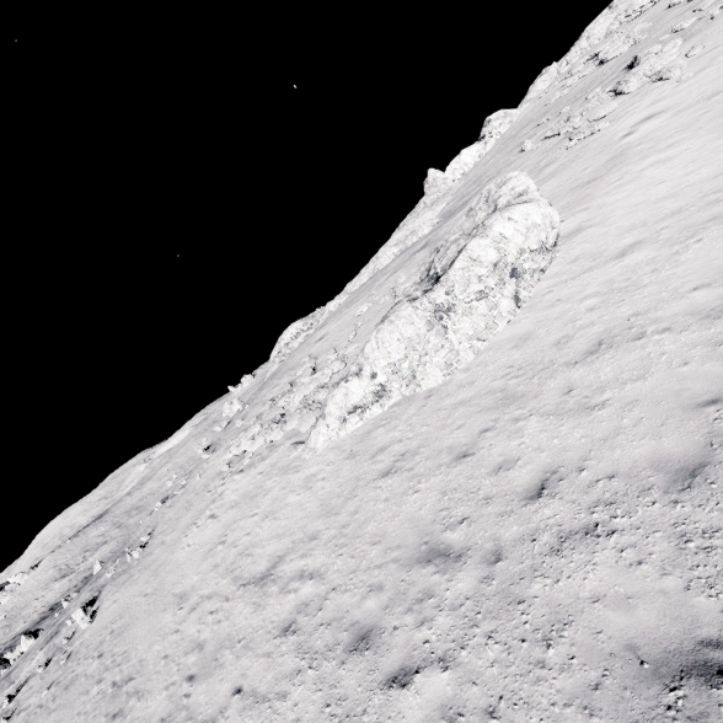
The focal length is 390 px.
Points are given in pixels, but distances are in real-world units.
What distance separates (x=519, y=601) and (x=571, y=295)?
883 cm

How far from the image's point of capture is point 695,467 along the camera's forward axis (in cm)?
583

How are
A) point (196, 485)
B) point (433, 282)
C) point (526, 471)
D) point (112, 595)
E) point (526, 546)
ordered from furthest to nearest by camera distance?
1. point (196, 485)
2. point (112, 595)
3. point (433, 282)
4. point (526, 471)
5. point (526, 546)

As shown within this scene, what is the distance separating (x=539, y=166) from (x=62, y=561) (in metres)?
93.1

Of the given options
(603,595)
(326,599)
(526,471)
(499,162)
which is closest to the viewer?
(603,595)

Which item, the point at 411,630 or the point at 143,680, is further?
the point at 143,680

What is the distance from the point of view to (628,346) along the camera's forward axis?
8728 millimetres

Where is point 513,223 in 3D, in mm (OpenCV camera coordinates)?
(4715, -4318, 12386)

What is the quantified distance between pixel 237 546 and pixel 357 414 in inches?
221

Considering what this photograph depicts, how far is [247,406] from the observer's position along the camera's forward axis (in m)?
24.0

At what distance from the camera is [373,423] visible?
42.4ft

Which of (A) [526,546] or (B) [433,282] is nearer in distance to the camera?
(A) [526,546]

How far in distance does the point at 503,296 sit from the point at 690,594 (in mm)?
9090

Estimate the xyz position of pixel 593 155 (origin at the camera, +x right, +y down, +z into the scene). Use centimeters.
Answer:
(1036, -923, 1787)

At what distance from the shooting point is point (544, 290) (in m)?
12.7

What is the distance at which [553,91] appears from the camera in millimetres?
32610

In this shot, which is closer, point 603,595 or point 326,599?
point 603,595

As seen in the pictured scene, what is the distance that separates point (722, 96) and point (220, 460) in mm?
26047

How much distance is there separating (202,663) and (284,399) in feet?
35.7

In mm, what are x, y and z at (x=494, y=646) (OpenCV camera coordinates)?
(1836, 3942, 5525)

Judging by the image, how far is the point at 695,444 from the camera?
611 cm

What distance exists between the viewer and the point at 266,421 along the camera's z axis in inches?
714

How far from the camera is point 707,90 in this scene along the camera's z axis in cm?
1605
